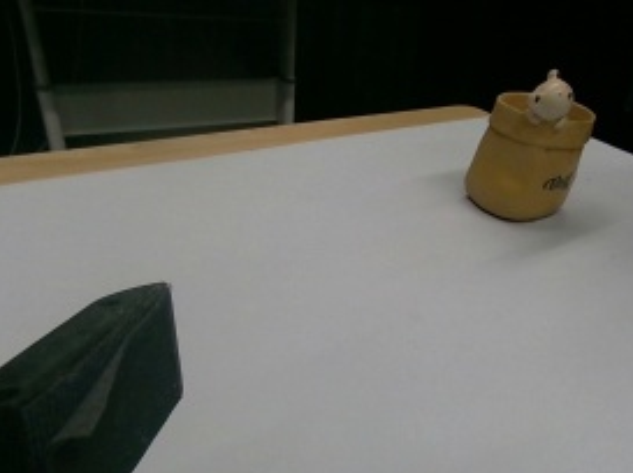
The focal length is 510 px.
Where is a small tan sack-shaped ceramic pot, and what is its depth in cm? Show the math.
Pixel: (529, 149)
Endpoints: (485, 134), (575, 171)
Size in the image = √((575 - 485)² + (171 - 134)²) = 97 px
Physical size ≈ 7.2 cm
Distance from the camera = focal length · physical size / size in the image = 510 · 7.2 / 97 = 37.9 cm
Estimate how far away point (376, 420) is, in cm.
21.2
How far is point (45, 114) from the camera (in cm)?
139.9
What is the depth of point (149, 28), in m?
1.471
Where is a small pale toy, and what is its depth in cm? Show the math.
Pixel: (550, 98)
Endpoints: (529, 99), (571, 99)
Size in the image = 571 - 529 = 42 px
Physical size ≈ 2.7 cm
Distance from the camera = focal length · physical size / size in the image = 510 · 2.7 / 42 = 32.8 cm
